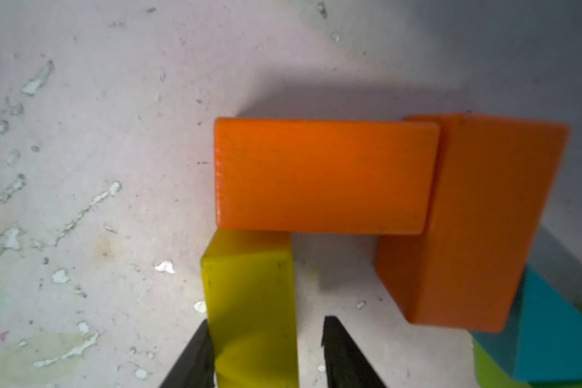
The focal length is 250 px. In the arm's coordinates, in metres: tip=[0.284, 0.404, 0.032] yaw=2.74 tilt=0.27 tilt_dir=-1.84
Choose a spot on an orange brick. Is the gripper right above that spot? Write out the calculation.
Orange brick: at (322, 177)
Going straight down, the gripper lands at: (264, 325)
Offset right in the image ≈ 0.016 m
Offset up in the image ≈ 0.055 m
Image right, in the arm's axes = (cos(yaw), sin(yaw)) = (cos(2.74), sin(2.74)) = (-0.920, 0.391)
Image up, in the arm's axes = (-sin(yaw), cos(yaw)) = (-0.391, -0.920)
Move = offset right · image right + offset up · image up = 0.016 · (-0.920, 0.391) + 0.055 · (-0.391, -0.920) = (-0.036, -0.044) m
Target = tip + move = (0.284, 0.404) + (-0.036, -0.044) = (0.248, 0.360) m
Length of the move = √((-0.036)² + (-0.044)²) = 0.057 m
Lined up (within 0.02 m)? 0.057 ≥ 0.02, so no
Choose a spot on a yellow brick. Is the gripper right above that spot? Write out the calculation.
Yellow brick: at (252, 302)
Going straight down, the gripper lands at: (264, 325)
Offset right in the image ≈ -0.003 m
Offset up in the image ≈ 0.019 m
Image right, in the arm's axes = (cos(yaw), sin(yaw)) = (cos(2.74), sin(2.74)) = (-0.920, 0.391)
Image up, in the arm's axes = (-sin(yaw), cos(yaw)) = (-0.391, -0.920)
Move = offset right · image right + offset up · image up = -0.003 · (-0.920, 0.391) + 0.019 · (-0.391, -0.920) = (-0.005, -0.019) m
Target = tip + move = (0.284, 0.404) + (-0.005, -0.019) = (0.279, 0.385) m
Length of the move = √((-0.005)² + (-0.019)²) = 0.01965 m
Lined up (within 0.02 m)? 0.01965 < 0.02, so yes
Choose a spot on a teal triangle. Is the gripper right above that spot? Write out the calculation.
Teal triangle: at (555, 332)
Going straight down, the gripper lands at: (264, 325)
Offset right in the image ≈ 0.091 m
Offset up in the image ≈ 0.010 m (measured in the arm's xy plane; from this camera angle, the point appears below the landing spot)
Image right, in the arm's axes = (cos(yaw), sin(yaw)) = (cos(2.74), sin(2.74)) = (-0.920, 0.391)
Image up, in the arm's axes = (-sin(yaw), cos(yaw)) = (-0.391, -0.920)
Move = offset right · image right + offset up · image up = 0.091 · (-0.920, 0.391) + 0.010 · (-0.391, -0.920) = (-0.088, 0.026) m
Target = tip + move = (0.284, 0.404) + (-0.088, 0.026) = (0.196, 0.430) m
Length of the move = √((-0.088)² + 0.026²) = 0.092 m
Lined up (within 0.02 m)? 0.092 ≥ 0.02, so no
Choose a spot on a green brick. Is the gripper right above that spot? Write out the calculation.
Green brick: at (497, 379)
Going straight down, the gripper lands at: (264, 325)
Offset right in the image ≈ 0.094 m
Offset up in the image ≈ -0.024 m
Image right, in the arm's axes = (cos(yaw), sin(yaw)) = (cos(2.74), sin(2.74)) = (-0.920, 0.391)
Image up, in the arm's axes = (-sin(yaw), cos(yaw)) = (-0.391, -0.920)
Move = offset right · image right + offset up · image up = 0.094 · (-0.920, 0.391) + (-0.024) · (-0.391, -0.920) = (-0.077, 0.059) m
Target = tip + move = (0.284, 0.404) + (-0.077, 0.059) = (0.207, 0.463) m
Length of the move = √((-0.077)² + 0.059²) = 0.097 m
Lined up (within 0.02 m)? 0.097 ≥ 0.02, so no
